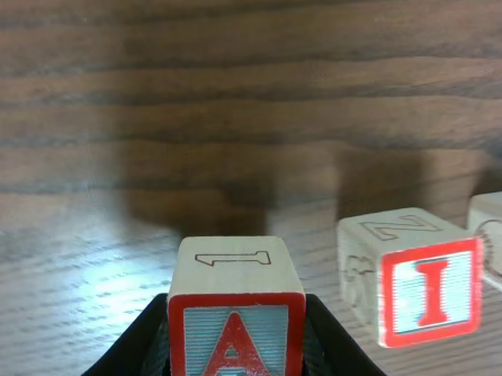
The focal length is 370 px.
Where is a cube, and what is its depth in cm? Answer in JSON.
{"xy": [409, 257], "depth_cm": 9.6}
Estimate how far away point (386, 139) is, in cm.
12.0
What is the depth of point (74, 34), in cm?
10.4
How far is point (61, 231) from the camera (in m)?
0.115
